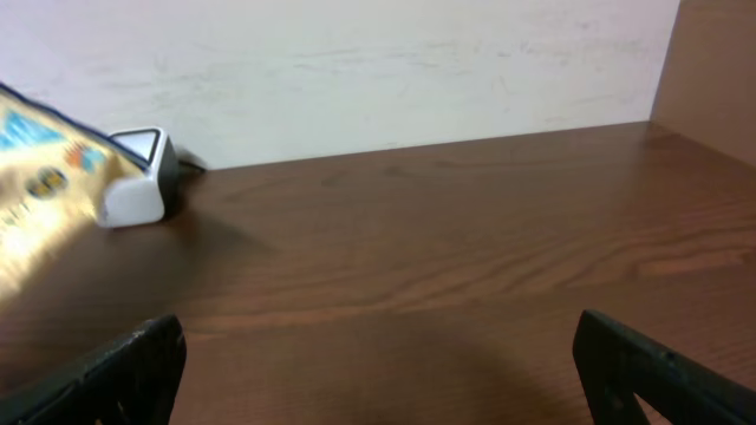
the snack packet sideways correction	18.0 cm to the left
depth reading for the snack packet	21.8 cm
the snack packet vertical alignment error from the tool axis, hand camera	0.7 cm up
